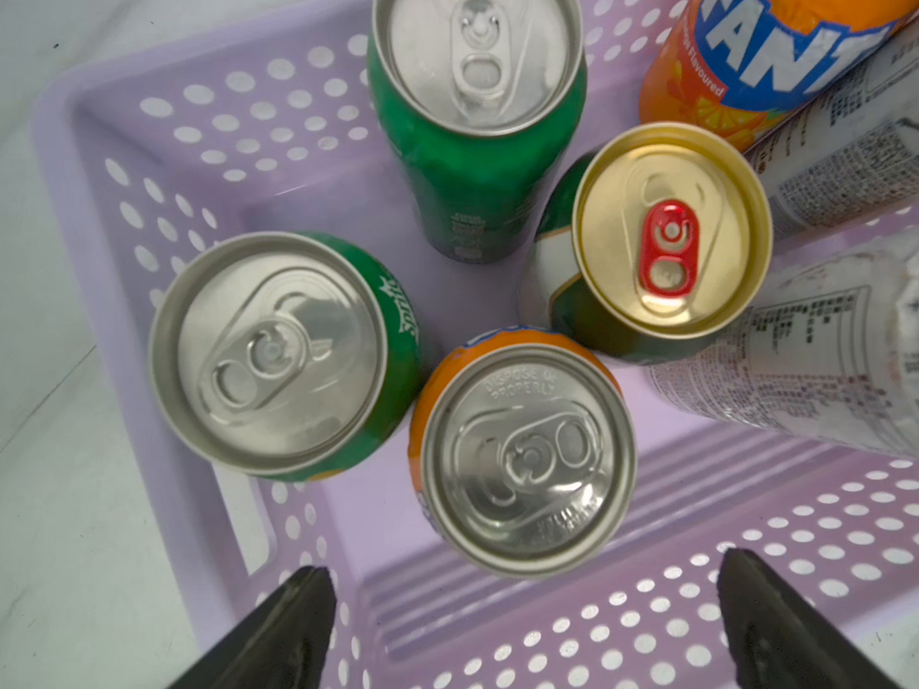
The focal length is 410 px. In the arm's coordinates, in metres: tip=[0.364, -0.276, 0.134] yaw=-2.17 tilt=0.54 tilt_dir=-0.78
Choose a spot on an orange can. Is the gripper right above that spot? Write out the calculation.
Orange can: pixel (527, 454)
Going straight down, the gripper lands at: (500, 569)
Error right in the image ≈ 0.006 m
Error up in the image ≈ 0.026 m
Image right, in the arm's axes = (cos(yaw), sin(yaw)) = (cos(-2.17), sin(-2.17)) = (-0.564, -0.826)
Image up, in the arm's axes = (-sin(yaw), cos(yaw)) = (0.826, -0.564)
Move = error right × image right + error up × image up = 0.006 × (-0.564, -0.826) + 0.026 × (0.826, -0.564) = (0.018, -0.020) m
Goal = tip + move = (0.364, -0.276) + (0.018, -0.020) = (0.382, -0.296) m
Length of the move = √(0.018² + (-0.020)²) = 0.027 m
Lined up (within 0.02 m)? 0.027 ≥ 0.02, so no
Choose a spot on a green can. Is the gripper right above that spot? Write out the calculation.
Green can: pixel (272, 354)
Going straight down, the gripper lands at: (500, 569)
Error right in the image ≈ -0.055 m
Error up in the image ≈ 0.048 m
Image right, in the arm's axes = (cos(yaw), sin(yaw)) = (cos(-2.17), sin(-2.17)) = (-0.564, -0.826)
Image up, in the arm's axes = (-sin(yaw), cos(yaw)) = (0.826, -0.564)
Move = error right × image right + error up × image up = -0.055 × (-0.564, -0.826) + 0.048 × (0.826, -0.564) = (0.071, 0.018) m
Goal = tip + move = (0.364, -0.276) + (0.071, 0.018) = (0.435, -0.258) m
Length of the move = √(0.071² + 0.018²) = 0.073 m
Lined up (within 0.02 m)? 0.073 ≥ 0.02, so no
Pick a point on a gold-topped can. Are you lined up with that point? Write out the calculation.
Gold-topped can: pixel (669, 229)
Going straight down, the gripper lands at: (500, 569)
Error right in the image ≈ 0.043 m
Error up in the image ≈ 0.079 m
Image right, in the arm's axes = (cos(yaw), sin(yaw)) = (cos(-2.17), sin(-2.17)) = (-0.564, -0.826)
Image up, in the arm's axes = (-sin(yaw), cos(yaw)) = (0.826, -0.564)
Move = error right × image right + error up × image up = 0.043 × (-0.564, -0.826) + 0.079 × (0.826, -0.564) = (0.041, -0.080) m
Goal = tip + move = (0.364, -0.276) + (0.041, -0.080) = (0.405, -0.356) m
Length of the move = √(0.041² + (-0.080)²) = 0.090 m
Lined up (within 0.02 m)? 0.090 ≥ 0.02, so no
